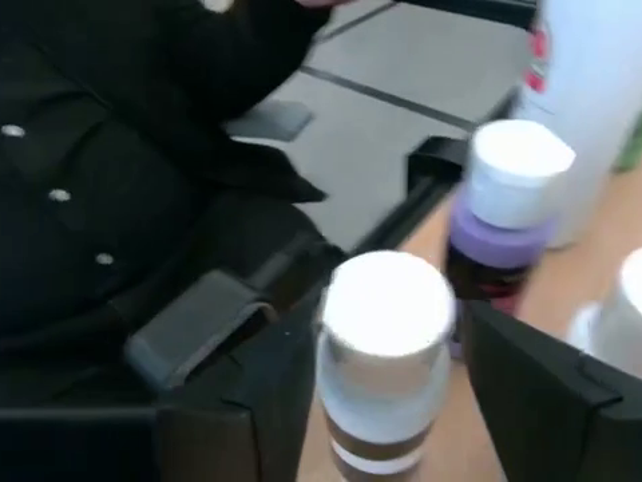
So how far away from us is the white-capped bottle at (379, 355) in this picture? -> Approx. 8.0 centimetres.
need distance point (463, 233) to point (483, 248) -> Approx. 0.8 centimetres.
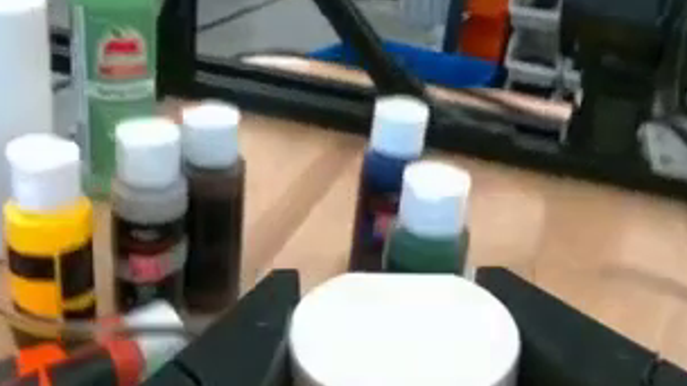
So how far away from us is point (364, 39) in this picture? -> Approx. 56.5 centimetres.
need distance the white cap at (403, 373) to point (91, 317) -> Approx. 25.3 centimetres.
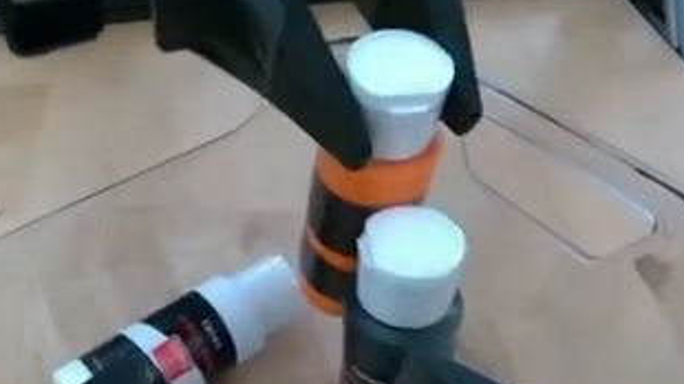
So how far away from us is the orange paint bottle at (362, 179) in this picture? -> Approx. 19.2 centimetres.
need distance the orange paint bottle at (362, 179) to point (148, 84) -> Approx. 27.3 centimetres.
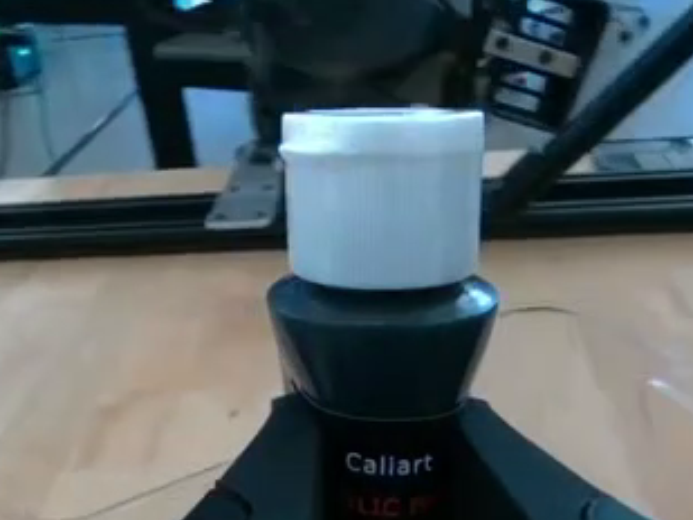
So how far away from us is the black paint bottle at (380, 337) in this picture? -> Approx. 8.4 centimetres.
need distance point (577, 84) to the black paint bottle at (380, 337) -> Approx. 24.8 centimetres.
